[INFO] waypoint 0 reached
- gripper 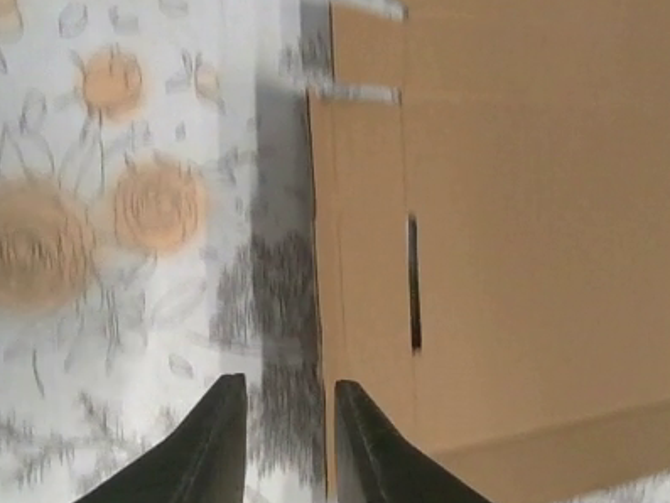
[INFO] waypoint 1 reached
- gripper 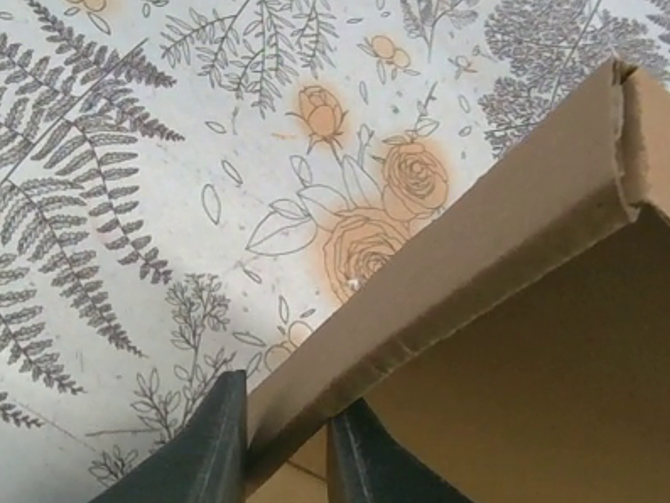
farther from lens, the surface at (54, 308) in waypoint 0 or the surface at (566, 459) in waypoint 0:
The surface at (566, 459) in waypoint 0
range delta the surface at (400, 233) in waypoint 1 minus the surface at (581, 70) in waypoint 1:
-85 mm
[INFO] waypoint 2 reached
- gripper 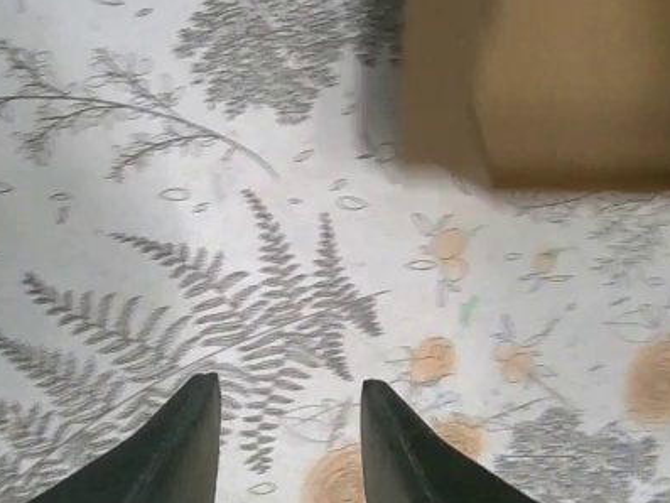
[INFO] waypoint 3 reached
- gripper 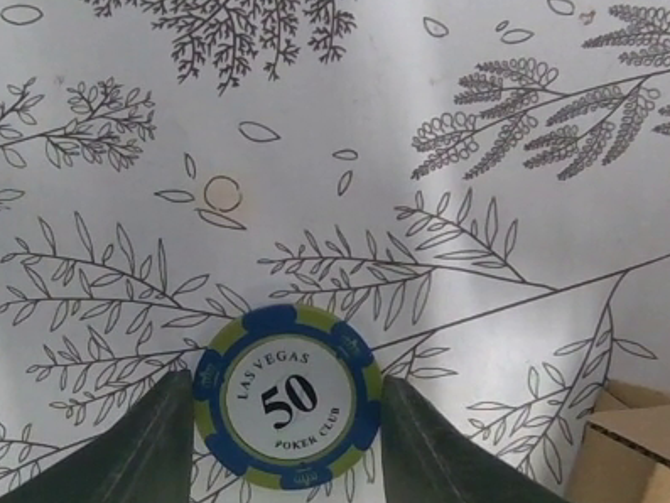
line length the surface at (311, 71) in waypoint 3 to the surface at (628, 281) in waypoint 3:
78 mm
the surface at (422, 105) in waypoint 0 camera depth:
268 mm
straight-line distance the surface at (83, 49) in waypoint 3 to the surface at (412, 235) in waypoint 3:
75 mm
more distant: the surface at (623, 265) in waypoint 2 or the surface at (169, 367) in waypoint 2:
The surface at (623, 265) in waypoint 2
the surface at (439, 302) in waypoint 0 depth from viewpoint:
273 mm
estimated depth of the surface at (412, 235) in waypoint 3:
149 mm
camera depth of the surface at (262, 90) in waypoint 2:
230 mm
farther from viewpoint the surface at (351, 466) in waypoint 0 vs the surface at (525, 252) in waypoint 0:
The surface at (525, 252) in waypoint 0
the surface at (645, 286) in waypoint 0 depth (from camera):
327 mm
